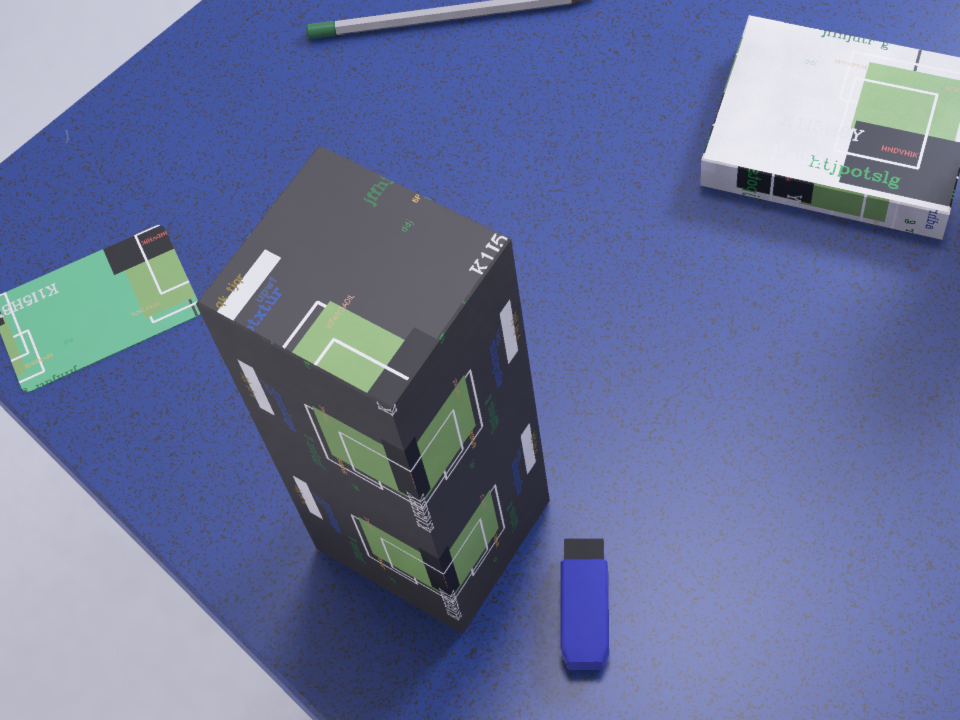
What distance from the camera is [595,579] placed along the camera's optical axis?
0.664 meters

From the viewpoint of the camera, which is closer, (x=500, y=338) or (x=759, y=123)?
(x=500, y=338)

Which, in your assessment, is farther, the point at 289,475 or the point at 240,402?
the point at 240,402

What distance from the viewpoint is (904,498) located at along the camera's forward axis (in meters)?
0.683

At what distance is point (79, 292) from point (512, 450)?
9.90 inches

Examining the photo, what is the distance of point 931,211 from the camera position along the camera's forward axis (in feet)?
2.364

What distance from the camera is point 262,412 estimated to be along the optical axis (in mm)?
573

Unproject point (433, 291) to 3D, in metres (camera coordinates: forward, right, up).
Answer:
(0.509, -0.014, 0.021)

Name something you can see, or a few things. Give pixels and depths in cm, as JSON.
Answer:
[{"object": "plug", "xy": [584, 604], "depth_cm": 66.0}]

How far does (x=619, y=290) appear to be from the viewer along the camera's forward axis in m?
0.741

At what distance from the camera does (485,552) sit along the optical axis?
64.8 cm

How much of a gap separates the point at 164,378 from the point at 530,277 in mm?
167

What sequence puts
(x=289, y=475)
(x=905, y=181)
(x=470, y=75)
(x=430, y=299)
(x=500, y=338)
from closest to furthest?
(x=430, y=299) < (x=500, y=338) < (x=289, y=475) < (x=905, y=181) < (x=470, y=75)

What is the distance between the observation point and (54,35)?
6.173 ft

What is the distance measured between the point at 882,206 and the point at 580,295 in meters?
0.136

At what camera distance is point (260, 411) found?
1.882 feet

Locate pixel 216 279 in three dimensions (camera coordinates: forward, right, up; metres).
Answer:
(0.518, -0.081, 0.025)

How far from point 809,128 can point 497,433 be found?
242 mm
